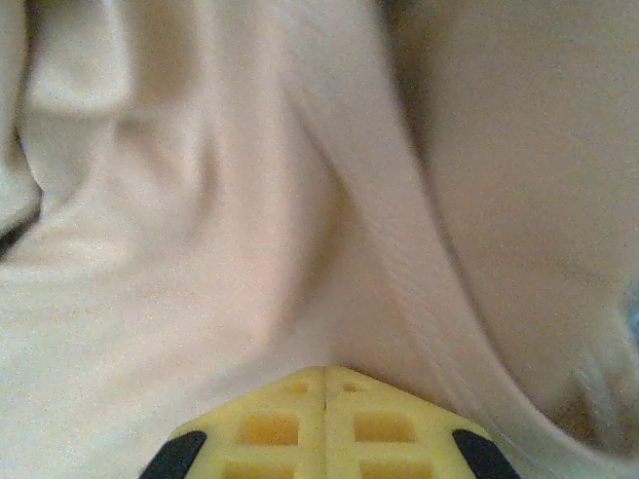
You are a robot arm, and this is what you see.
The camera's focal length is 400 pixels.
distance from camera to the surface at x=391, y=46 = 8 cm
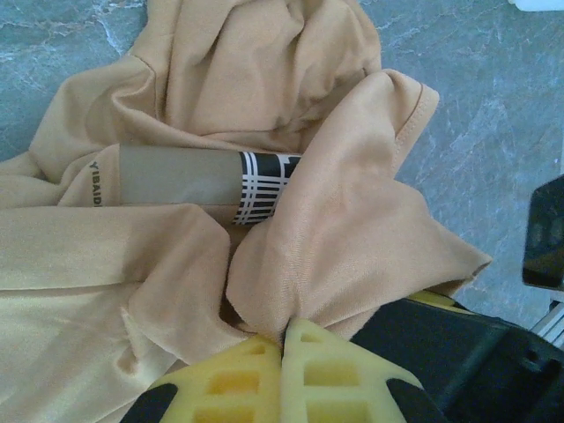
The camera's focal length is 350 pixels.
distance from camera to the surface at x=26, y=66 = 13 cm
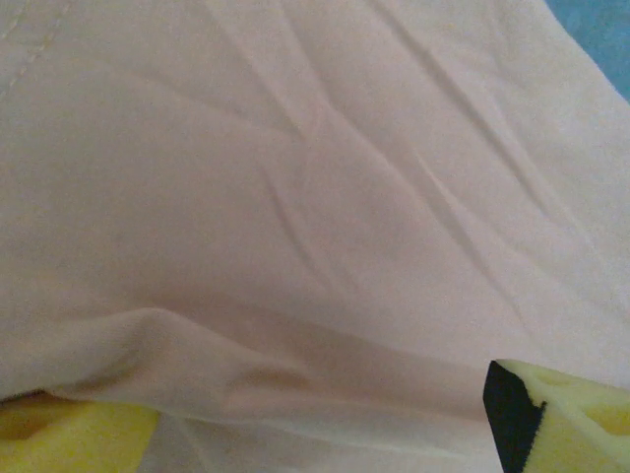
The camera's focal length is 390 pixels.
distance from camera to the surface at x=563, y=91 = 14 cm
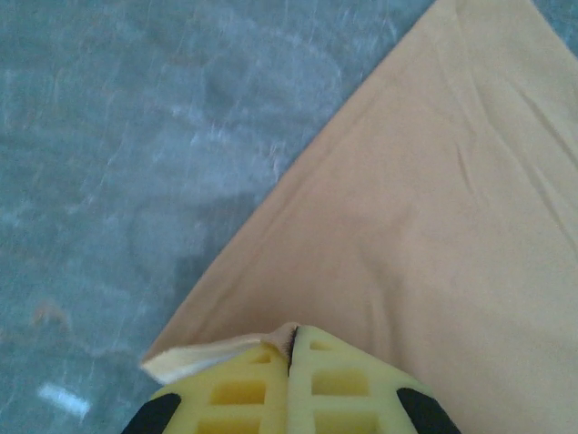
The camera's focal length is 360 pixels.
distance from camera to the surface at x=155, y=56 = 19 cm
